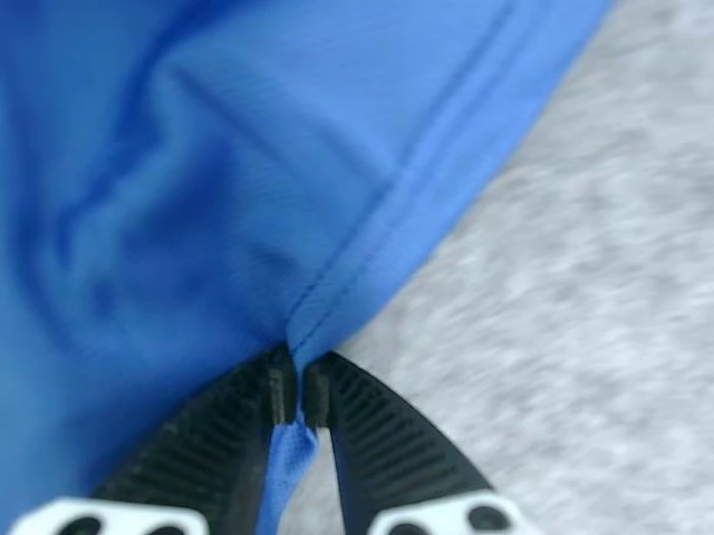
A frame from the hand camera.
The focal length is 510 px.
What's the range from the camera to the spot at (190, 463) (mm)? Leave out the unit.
87
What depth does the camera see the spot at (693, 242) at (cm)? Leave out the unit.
10.9
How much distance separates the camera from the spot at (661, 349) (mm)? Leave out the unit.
115
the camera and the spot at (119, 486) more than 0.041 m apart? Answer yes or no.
yes
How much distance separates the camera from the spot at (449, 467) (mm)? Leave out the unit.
86
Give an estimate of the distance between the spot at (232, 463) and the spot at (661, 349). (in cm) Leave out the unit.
9.6
